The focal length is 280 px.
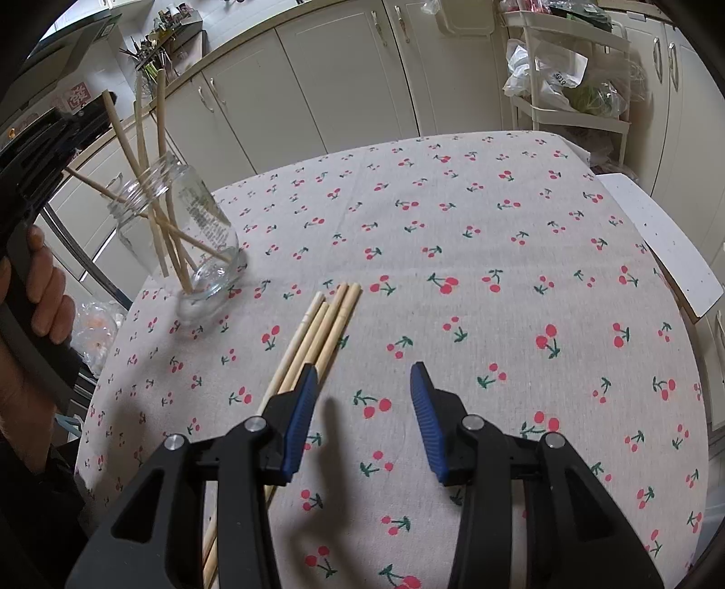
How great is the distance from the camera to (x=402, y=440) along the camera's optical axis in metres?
0.111

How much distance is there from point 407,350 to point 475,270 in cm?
6.2

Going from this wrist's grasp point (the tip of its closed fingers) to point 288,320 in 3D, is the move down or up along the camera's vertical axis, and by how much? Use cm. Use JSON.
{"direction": "up", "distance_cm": 2.6}

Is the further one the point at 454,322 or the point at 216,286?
the point at 216,286

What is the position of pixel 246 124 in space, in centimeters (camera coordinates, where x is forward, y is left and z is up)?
(90.1, 48.7, 73.9)

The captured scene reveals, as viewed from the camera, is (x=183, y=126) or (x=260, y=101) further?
(x=183, y=126)

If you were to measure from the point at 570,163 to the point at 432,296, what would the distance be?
0.200 m

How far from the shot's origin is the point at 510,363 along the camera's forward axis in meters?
0.116

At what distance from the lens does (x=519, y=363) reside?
0.114 meters

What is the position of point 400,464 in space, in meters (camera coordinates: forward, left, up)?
(0.105, -0.016, -0.069)

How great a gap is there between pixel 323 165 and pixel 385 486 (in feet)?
1.017

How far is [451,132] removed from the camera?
32.53 inches

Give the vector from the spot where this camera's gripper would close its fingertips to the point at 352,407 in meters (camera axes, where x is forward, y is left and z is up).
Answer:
(-0.002, 0.007, -0.013)

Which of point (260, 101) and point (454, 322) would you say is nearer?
point (454, 322)

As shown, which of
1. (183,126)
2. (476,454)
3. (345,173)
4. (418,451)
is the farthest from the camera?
(183,126)

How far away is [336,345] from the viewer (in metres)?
0.151

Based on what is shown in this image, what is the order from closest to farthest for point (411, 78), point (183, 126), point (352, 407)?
point (352, 407) → point (411, 78) → point (183, 126)

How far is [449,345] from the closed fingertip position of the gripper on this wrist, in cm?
4.3

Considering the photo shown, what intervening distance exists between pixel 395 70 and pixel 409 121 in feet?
0.678

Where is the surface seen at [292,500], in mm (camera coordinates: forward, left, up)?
(104, 34, -93)

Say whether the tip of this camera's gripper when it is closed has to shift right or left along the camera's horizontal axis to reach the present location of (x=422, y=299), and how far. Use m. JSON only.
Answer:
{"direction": "right", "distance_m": 0.031}

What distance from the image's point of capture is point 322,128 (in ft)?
2.976

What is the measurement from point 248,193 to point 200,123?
1043 mm

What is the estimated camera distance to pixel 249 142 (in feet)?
3.211

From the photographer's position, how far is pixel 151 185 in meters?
0.136

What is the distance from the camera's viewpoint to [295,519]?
3.85 inches

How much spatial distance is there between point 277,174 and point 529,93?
0.687 metres
